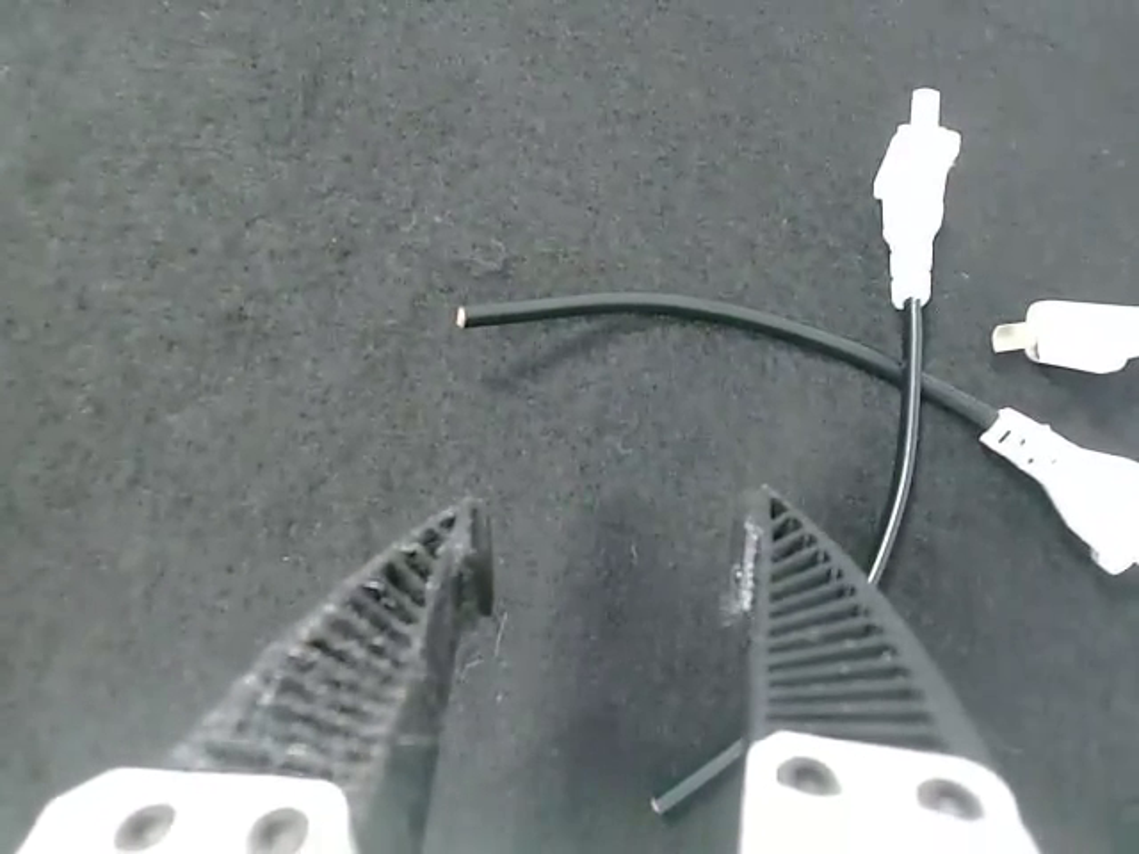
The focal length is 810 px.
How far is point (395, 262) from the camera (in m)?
0.187
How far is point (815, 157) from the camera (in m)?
0.211
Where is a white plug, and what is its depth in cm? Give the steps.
Position in the image: (922, 150)
Opposite edges: (891, 292), (932, 90)
Span in pixels = √((932 − 891)² + (292 − 90)²) = 206 px
Real span ≈ 4.9 cm
Distance from the camera = focal length × real span ÷ span in pixels = 810 × 4.9 ÷ 206 = 19.3 cm
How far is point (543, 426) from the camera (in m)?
0.179
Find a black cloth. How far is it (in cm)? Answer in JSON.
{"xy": [258, 194], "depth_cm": 18.9}
